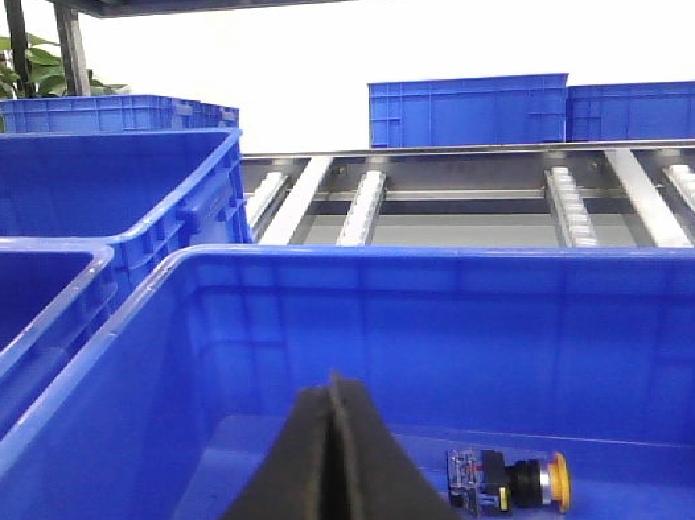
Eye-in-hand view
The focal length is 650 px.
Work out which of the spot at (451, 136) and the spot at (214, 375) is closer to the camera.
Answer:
spot at (214, 375)
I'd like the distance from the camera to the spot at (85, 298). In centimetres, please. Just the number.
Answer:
46
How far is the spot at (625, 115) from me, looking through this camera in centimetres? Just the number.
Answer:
176
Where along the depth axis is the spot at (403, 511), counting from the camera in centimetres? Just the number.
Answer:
8
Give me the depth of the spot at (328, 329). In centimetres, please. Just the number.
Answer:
50
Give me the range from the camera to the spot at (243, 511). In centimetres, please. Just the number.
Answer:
8
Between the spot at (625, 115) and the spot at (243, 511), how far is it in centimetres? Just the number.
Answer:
189
